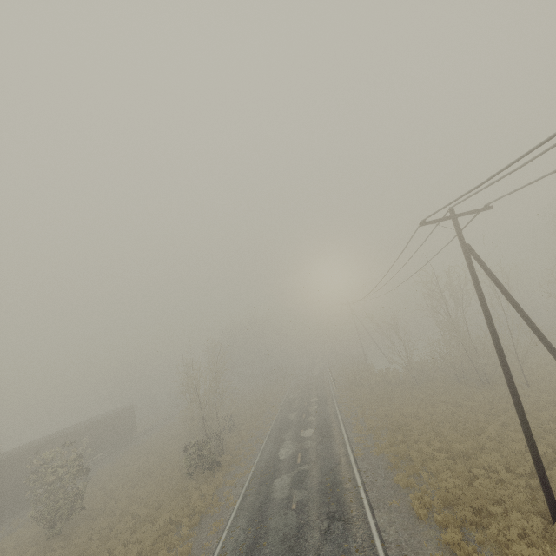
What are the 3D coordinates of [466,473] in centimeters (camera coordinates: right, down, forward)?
(926, 960, 1369)

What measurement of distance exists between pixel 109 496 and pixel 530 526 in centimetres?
2780

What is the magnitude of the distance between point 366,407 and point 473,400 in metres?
9.10

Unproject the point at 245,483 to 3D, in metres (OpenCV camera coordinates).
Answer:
(-2.21, 13.93, 18.84)

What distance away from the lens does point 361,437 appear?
21219mm

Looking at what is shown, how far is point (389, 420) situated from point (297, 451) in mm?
7809

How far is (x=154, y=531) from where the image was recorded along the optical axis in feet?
53.5

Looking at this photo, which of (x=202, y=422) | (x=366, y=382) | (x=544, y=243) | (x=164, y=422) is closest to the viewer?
(x=202, y=422)

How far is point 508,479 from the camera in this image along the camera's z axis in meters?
12.4

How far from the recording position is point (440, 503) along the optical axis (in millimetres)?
11969

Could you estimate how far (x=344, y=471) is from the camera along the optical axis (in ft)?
55.3

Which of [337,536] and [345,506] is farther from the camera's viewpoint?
[345,506]

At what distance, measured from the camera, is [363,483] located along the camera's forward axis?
15.3 metres

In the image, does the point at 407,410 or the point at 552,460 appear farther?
the point at 407,410

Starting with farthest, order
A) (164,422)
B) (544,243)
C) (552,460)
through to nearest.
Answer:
1. (544,243)
2. (164,422)
3. (552,460)

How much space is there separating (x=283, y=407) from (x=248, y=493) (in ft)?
65.5

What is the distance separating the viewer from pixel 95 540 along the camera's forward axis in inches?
663

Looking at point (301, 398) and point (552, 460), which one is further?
point (301, 398)

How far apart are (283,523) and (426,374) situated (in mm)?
23409
